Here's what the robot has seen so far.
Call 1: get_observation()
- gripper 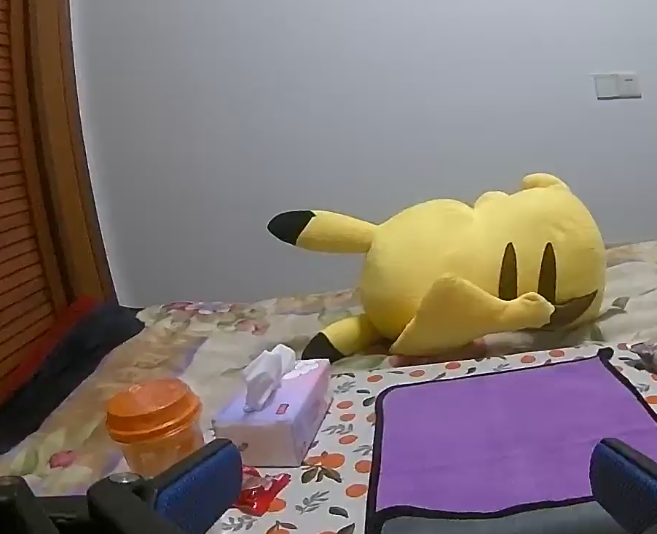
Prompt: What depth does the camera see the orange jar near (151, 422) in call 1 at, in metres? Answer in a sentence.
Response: The depth of the orange jar near (151, 422) in call 1 is 0.392m.

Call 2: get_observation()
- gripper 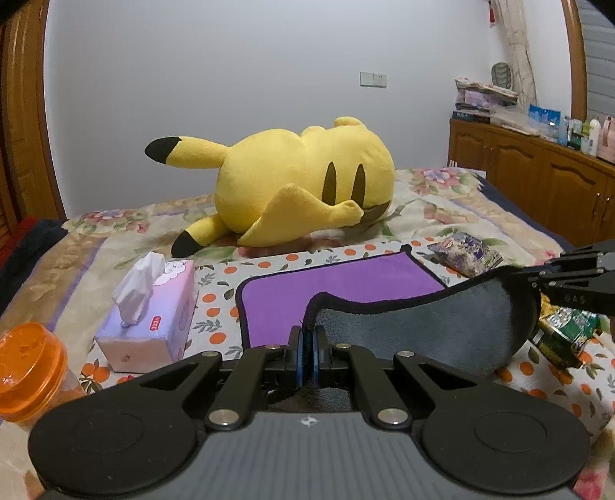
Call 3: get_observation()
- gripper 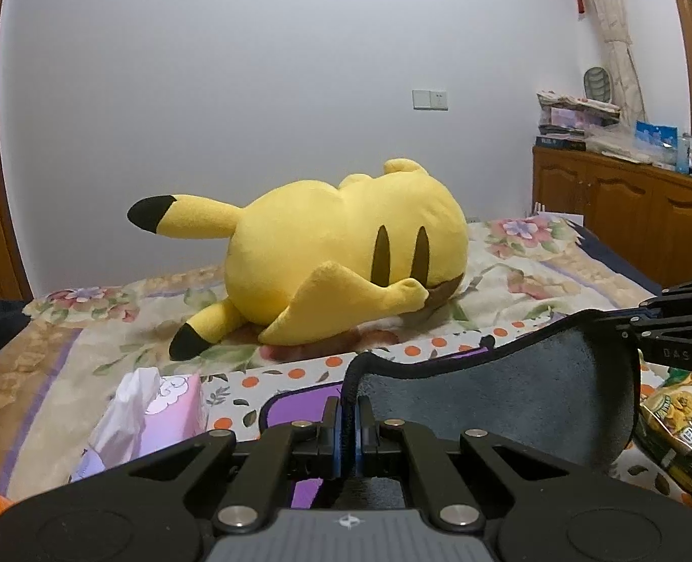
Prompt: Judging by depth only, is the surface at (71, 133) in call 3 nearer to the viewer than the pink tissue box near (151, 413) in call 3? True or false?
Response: false

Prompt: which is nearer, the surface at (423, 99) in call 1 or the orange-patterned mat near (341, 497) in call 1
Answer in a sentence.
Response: Of the surface at (423, 99) in call 1 and the orange-patterned mat near (341, 497) in call 1, nearest the camera position is the orange-patterned mat near (341, 497) in call 1.

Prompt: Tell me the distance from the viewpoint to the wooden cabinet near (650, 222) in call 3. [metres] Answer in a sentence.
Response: Along the camera's viewing axis, the wooden cabinet near (650, 222) in call 3 is 1.075m out.

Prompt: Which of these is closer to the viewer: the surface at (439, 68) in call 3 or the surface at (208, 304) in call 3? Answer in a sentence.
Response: Of the surface at (439, 68) in call 3 and the surface at (208, 304) in call 3, nearest the camera position is the surface at (208, 304) in call 3.

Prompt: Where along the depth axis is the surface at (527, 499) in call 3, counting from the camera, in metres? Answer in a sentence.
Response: The surface at (527, 499) in call 3 sits 0.057m from the camera.

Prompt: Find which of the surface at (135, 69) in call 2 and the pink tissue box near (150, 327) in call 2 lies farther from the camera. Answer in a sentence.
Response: Comparing the surface at (135, 69) in call 2 with the pink tissue box near (150, 327) in call 2, the object at greater depth is the surface at (135, 69) in call 2.

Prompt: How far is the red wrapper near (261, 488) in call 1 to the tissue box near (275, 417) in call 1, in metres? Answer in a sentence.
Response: A string stretched from the red wrapper near (261, 488) in call 1 to the tissue box near (275, 417) in call 1 would measure 0.073m.

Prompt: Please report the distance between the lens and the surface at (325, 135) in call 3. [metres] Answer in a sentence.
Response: The camera is separated from the surface at (325, 135) in call 3 by 1.499m.

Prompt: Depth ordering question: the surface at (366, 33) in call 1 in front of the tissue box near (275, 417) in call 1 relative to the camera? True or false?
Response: false

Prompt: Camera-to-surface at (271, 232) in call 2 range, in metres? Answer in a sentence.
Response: The surface at (271, 232) in call 2 sits 0.497m from the camera.

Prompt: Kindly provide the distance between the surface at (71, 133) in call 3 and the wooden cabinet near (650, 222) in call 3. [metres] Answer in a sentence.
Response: The distance of the surface at (71, 133) in call 3 from the wooden cabinet near (650, 222) in call 3 is about 2.369m.

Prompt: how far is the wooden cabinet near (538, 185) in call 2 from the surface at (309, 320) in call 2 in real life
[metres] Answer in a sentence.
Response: As the crow flies, the surface at (309, 320) in call 2 to the wooden cabinet near (538, 185) in call 2 is 1.520m.

